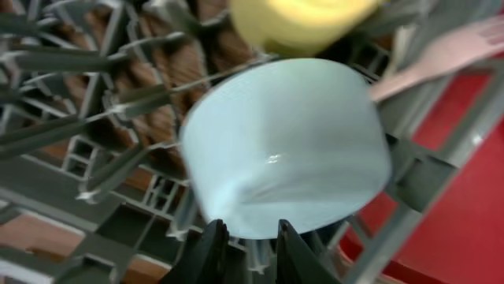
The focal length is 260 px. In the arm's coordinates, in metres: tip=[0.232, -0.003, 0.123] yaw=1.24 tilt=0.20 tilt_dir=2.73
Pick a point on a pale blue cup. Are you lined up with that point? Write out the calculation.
Pale blue cup: pixel (291, 150)
Going straight down, the gripper lands at: (249, 206)
Offset right in the image ≈ 0.017 m
Offset up in the image ≈ 0.027 m
Image right, in the arm's axes = (cos(yaw), sin(yaw)) = (cos(1.24), sin(1.24)) = (0.325, 0.946)
Image up, in the arm's axes = (-sin(yaw), cos(yaw)) = (-0.946, 0.325)
Move = offset right * image right + offset up * image up = 0.017 * (0.325, 0.946) + 0.027 * (-0.946, 0.325) = (-0.020, 0.025) m
New position = tip + move = (0.232, -0.003) + (-0.020, 0.025) = (0.212, 0.022) m
Length of the move = sqrt((-0.020)^2 + 0.025^2) = 0.032 m
Lined up (within 0.02 m)? 0.032 >= 0.02, so no
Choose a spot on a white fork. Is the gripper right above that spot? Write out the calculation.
White fork: pixel (465, 47)
Going straight down, the gripper lands at: (249, 206)
Offset right in the image ≈ 0.117 m
Offset up in the image ≈ 0.073 m
Image right, in the arm's axes = (cos(yaw), sin(yaw)) = (cos(1.24), sin(1.24)) = (0.325, 0.946)
Image up, in the arm's axes = (-sin(yaw), cos(yaw)) = (-0.946, 0.325)
Move = offset right * image right + offset up * image up = 0.117 * (0.325, 0.946) + 0.073 * (-0.946, 0.325) = (-0.031, 0.134) m
New position = tip + move = (0.232, -0.003) + (-0.031, 0.134) = (0.201, 0.131) m
Length of the move = sqrt((-0.031)^2 + 0.134^2) = 0.138 m
Lined up (within 0.02 m)? 0.138 >= 0.02, so no
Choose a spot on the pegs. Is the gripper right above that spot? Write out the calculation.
Pegs: pixel (260, 256)
Going straight down, the gripper lands at: (249, 206)
Offset right in the image ≈ 0.006 m
Offset up in the image ≈ -0.046 m
Image right, in the arm's axes = (cos(yaw), sin(yaw)) = (cos(1.24), sin(1.24)) = (0.325, 0.946)
Image up, in the arm's axes = (-sin(yaw), cos(yaw)) = (-0.946, 0.325)
Move = offset right * image right + offset up * image up = 0.006 * (0.325, 0.946) + (-0.046) * (-0.946, 0.325) = (0.045, -0.009) m
New position = tip + move = (0.232, -0.003) + (0.045, -0.009) = (0.277, -0.012) m
Length of the move = sqrt(0.045^2 + (-0.009)^2) = 0.046 m
Lined up (within 0.02 m)? 0.046 >= 0.02, so no
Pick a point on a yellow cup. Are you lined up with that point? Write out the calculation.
Yellow cup: pixel (299, 19)
Going straight down, the gripper lands at: (249, 206)
Offset right in the image ≈ 0.019 m
Offset up in the image ≈ 0.078 m
Image right, in the arm's axes = (cos(yaw), sin(yaw)) = (cos(1.24), sin(1.24)) = (0.325, 0.946)
Image up, in the arm's axes = (-sin(yaw), cos(yaw)) = (-0.946, 0.325)
Move = offset right * image right + offset up * image up = 0.019 * (0.325, 0.946) + 0.078 * (-0.946, 0.325) = (-0.068, 0.043) m
New position = tip + move = (0.232, -0.003) + (-0.068, 0.043) = (0.164, 0.040) m
Length of the move = sqrt((-0.068)^2 + 0.043^2) = 0.080 m
Lined up (within 0.02 m)? 0.080 >= 0.02, so no
